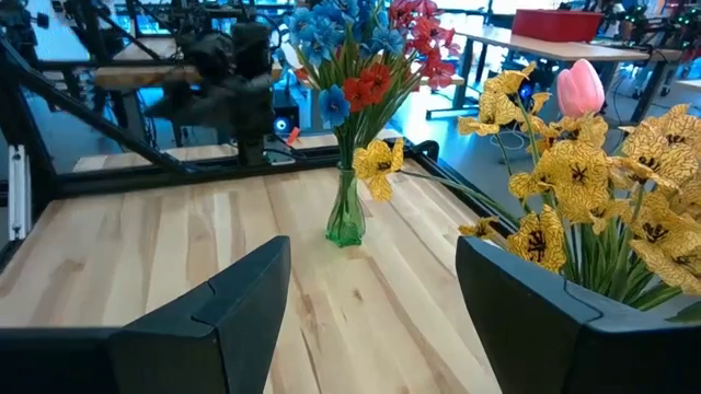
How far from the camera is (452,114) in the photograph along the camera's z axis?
3794mm

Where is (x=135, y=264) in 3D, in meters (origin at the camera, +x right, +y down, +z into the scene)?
(-0.301, 0.098, 0.499)

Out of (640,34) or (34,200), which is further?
(640,34)

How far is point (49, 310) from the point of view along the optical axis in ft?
1.391

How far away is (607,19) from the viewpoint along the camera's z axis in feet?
9.719

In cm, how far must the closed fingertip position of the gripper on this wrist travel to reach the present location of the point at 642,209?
16.3

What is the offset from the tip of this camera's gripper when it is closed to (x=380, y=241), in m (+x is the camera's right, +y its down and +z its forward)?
(0.041, 0.056, 0.461)

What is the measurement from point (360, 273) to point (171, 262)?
27.2cm

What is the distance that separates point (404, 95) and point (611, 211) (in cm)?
26.9

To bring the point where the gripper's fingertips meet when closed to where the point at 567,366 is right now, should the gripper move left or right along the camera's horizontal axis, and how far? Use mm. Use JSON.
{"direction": "right", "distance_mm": 28}

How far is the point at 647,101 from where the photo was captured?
3.088 meters

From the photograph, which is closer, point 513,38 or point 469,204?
point 469,204

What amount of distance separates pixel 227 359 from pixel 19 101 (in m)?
0.703

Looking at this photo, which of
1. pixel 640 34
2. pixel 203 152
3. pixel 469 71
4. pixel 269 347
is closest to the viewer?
pixel 269 347

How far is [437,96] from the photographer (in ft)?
13.299

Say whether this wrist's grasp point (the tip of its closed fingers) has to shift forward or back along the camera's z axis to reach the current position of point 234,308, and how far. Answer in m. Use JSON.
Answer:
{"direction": "back", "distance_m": 0.045}

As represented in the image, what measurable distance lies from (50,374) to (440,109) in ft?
12.941

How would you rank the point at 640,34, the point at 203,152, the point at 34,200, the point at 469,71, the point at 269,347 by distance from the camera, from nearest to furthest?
1. the point at 269,347
2. the point at 34,200
3. the point at 203,152
4. the point at 640,34
5. the point at 469,71

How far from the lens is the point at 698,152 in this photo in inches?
7.32

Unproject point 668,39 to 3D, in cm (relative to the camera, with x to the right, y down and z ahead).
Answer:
(254.4, -122.9, 279.7)

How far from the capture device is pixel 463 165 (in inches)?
109.20

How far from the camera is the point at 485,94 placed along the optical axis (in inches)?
8.07

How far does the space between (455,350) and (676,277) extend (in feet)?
0.874

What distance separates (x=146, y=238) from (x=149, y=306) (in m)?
0.152

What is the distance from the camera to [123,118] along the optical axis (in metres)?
1.590

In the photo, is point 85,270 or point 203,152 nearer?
point 85,270

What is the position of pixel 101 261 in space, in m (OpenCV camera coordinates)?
(-0.353, 0.095, 0.503)
